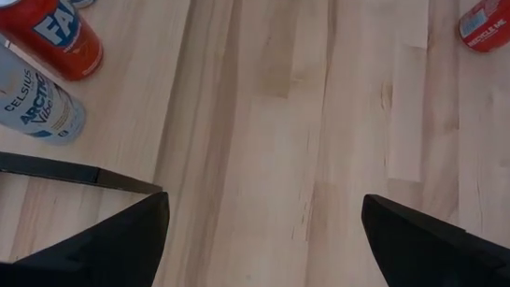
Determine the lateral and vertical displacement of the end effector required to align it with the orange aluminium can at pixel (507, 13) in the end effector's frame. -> 29.4 cm to the right, then 9.5 cm up.
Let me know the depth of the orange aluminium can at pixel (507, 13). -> Approx. 35.1 cm.
